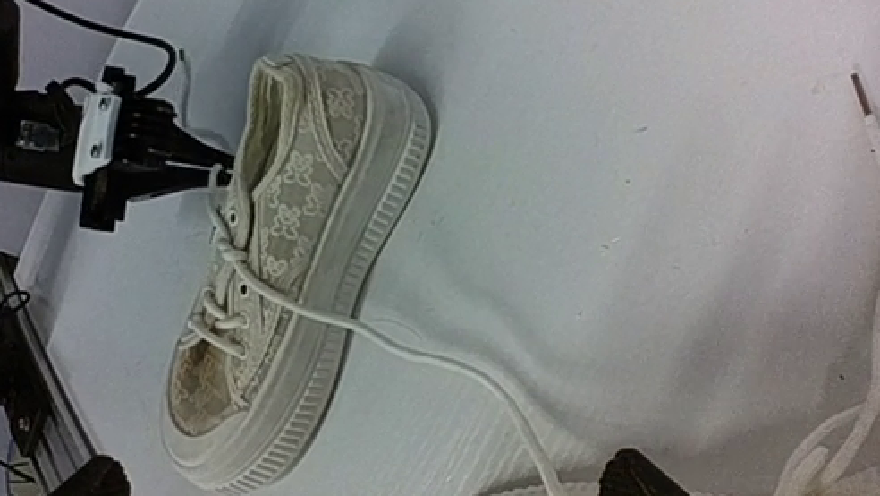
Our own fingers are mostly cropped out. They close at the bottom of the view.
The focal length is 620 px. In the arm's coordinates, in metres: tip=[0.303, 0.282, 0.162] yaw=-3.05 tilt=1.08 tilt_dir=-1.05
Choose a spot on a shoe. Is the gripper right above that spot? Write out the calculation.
Shoe: pixel (330, 163)
Spot straight below the gripper: (629, 456)
Error right in the picture ≈ -0.106 m
Error up in the picture ≈ 0.139 m
Picture right, in the arm's axes = (cos(yaw), sin(yaw)) = (cos(-3.05), sin(-3.05)) = (-0.996, -0.091)
Picture up, in the arm's axes = (-sin(yaw), cos(yaw)) = (0.091, -0.996)
Move = error right × picture right + error up × picture up = -0.106 × (-0.996, -0.091) + 0.139 × (0.091, -0.996) = (0.118, -0.129) m
Goal = tip + move = (0.303, 0.282) + (0.118, -0.129) = (0.421, 0.153) m
Distance to move = √(0.118² + (-0.129)²) = 0.175 m
Lined up (within 0.02 m)? 0.175 ≥ 0.02, so no
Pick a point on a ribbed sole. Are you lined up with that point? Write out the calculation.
Ribbed sole: pixel (285, 450)
Spot straight below the gripper: (629, 456)
Error right in the picture ≈ -0.173 m
Error up in the picture ≈ 0.012 m
Picture right, in the arm's axes = (cos(yaw), sin(yaw)) = (cos(-3.05), sin(-3.05)) = (-0.996, -0.091)
Picture up, in the arm's axes = (-sin(yaw), cos(yaw)) = (0.091, -0.996)
Move = error right × picture right + error up × picture up = -0.173 × (-0.996, -0.091) + 0.012 × (0.091, -0.996) = (0.173, 0.004) m
Goal = tip + move = (0.303, 0.282) + (0.173, 0.004) = (0.476, 0.286) m
Distance to move = √(0.173² + 0.004²) = 0.173 m
Lined up (within 0.02 m)? 0.173 ≥ 0.02, so no
